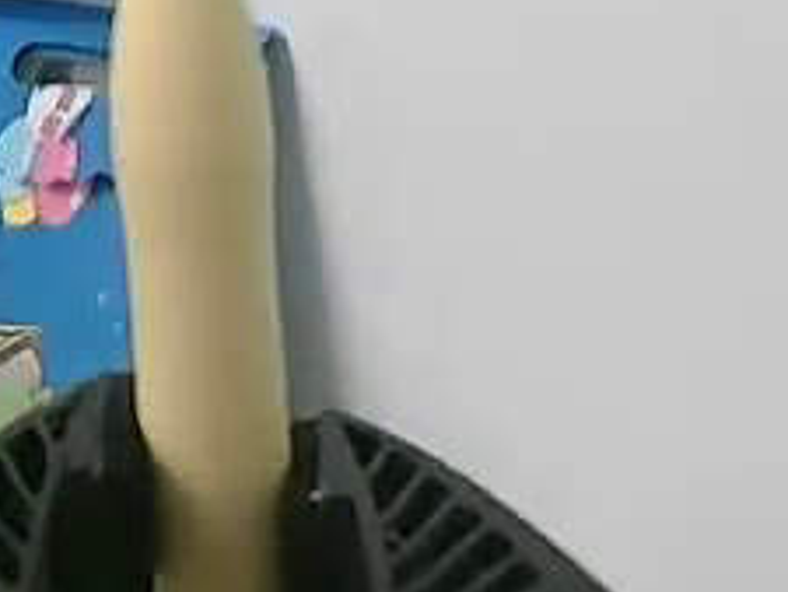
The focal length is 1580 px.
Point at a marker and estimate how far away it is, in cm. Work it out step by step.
Position in the image: (190, 99)
Edge pixels: (146, 429), (285, 418)
Apparent span = √((285 − 146)² + (429 − 418)²) = 139 px
True span ≈ 1.1 cm
Depth = focal length × true span ÷ apparent span = 1580 × 1.1 ÷ 139 = 12.5 cm
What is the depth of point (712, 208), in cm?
51.3
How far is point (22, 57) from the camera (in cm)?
70.2
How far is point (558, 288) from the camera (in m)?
0.56
